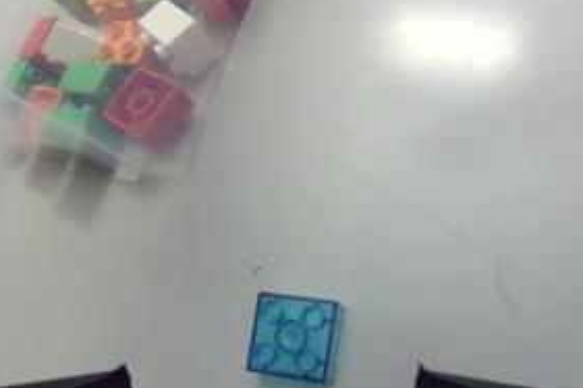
Question: Ignore everything else; how wide is the blue brick @ (295, 337)? Use a full sentence.
Answer: The blue brick @ (295, 337) has a width of 0.033m.

Question: For this image, determine the depth of the blue brick @ (295, 337). Use a full sentence.
Answer: Measured from the camera, the blue brick @ (295, 337) is 0.176m away.

